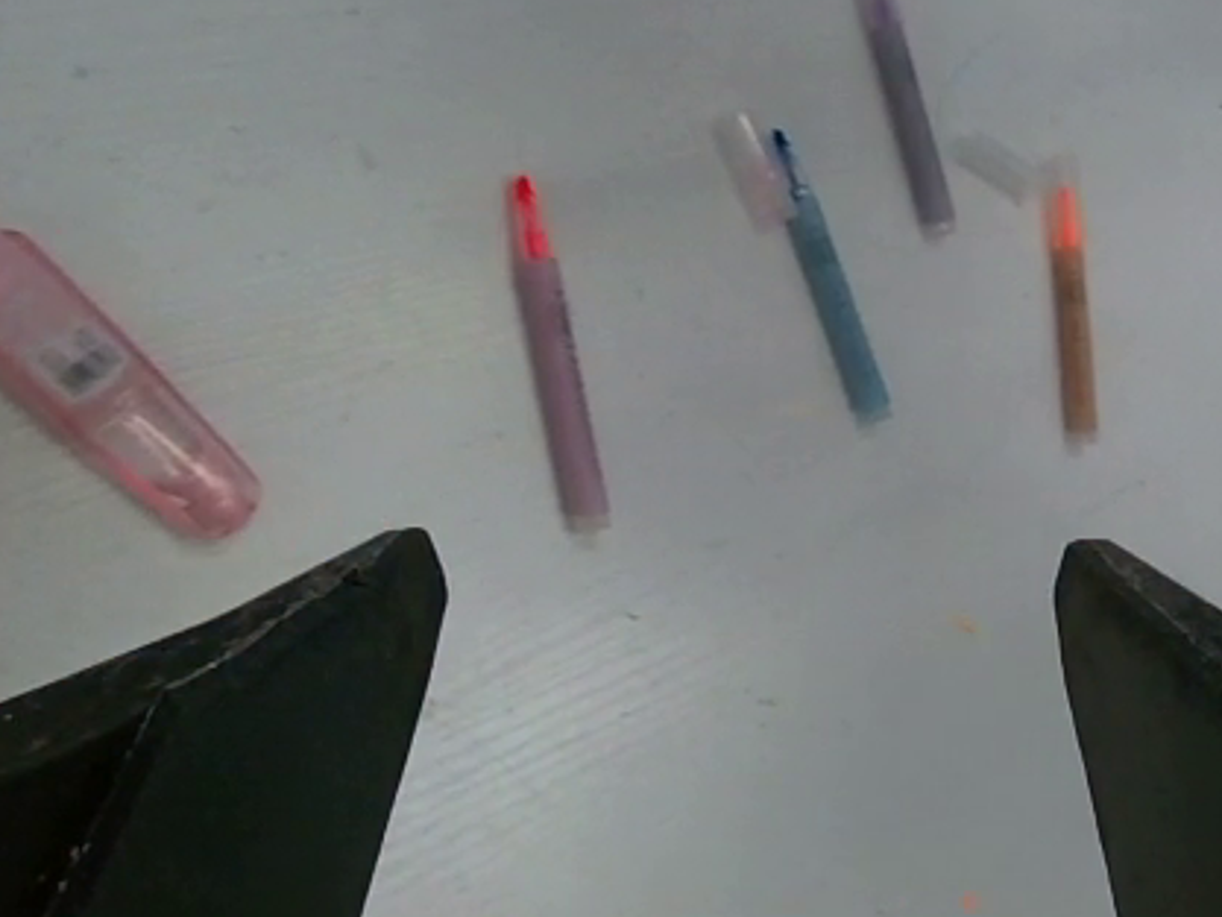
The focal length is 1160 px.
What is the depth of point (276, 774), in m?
0.106
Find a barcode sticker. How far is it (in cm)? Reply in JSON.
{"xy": [80, 361], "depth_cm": 26.0}
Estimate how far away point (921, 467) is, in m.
0.421
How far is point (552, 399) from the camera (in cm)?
33.5
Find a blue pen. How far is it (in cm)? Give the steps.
Location: (810, 232)
Edges: (773, 133), (876, 420)
Apparent span = √((876 - 773)² + (420 - 133)²) = 305 px
Physical span ≈ 10.5 cm
Depth = focal length · physical span / apparent span = 1160 · 10.5 / 305 = 39.9 cm
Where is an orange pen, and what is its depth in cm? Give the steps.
Location: (1062, 203)
Edges: (1060, 159), (1082, 439)
Apparent span = √((1082 - 1060)² + (439 - 159)²) = 281 px
Physical span ≈ 11.9 cm
Depth = focal length · physical span / apparent span = 1160 · 11.9 / 281 = 49.1 cm
